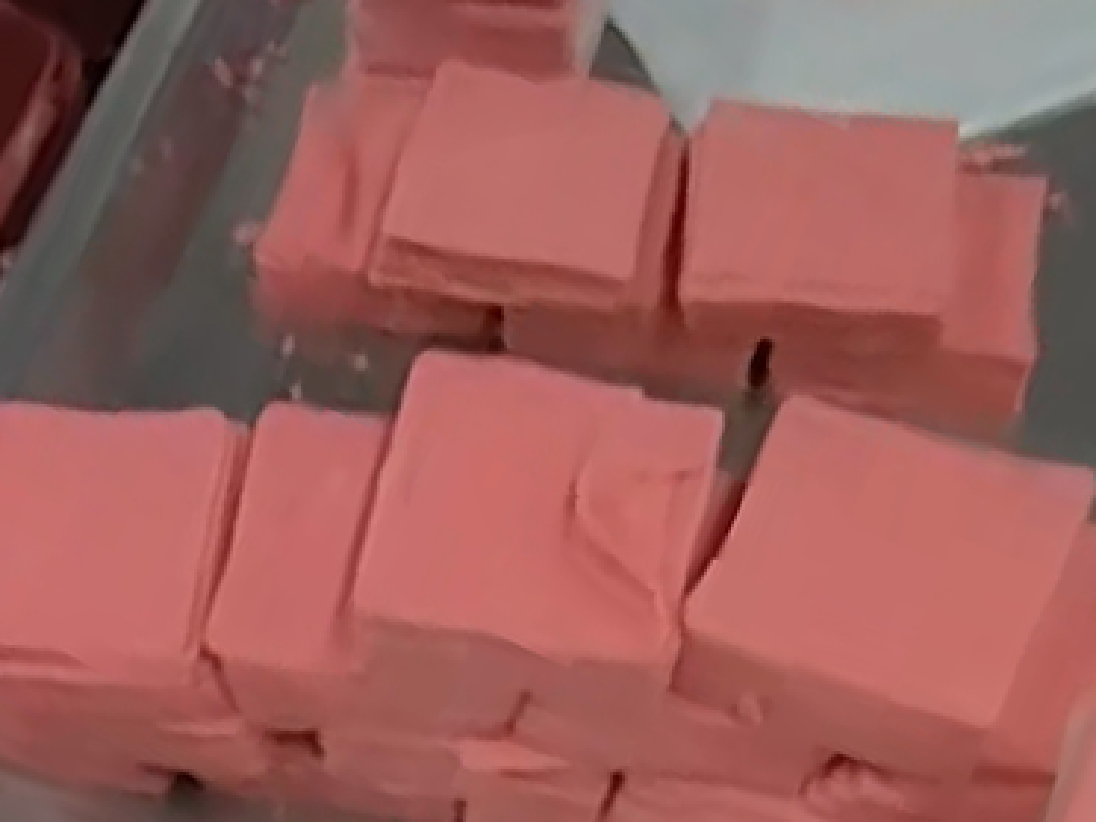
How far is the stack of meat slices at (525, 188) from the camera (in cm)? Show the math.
Edge pixels: (395, 169), (673, 211)
Real size: about 10.0 cm
Size in pixels = sqrt((673 - 395)^2 + (211 - 169)^2) = 281 px
Focal length: about 2010 px
Distance = focal length * real size / size in pixels = 2010 * 10.0 / 281 = 71.5 cm
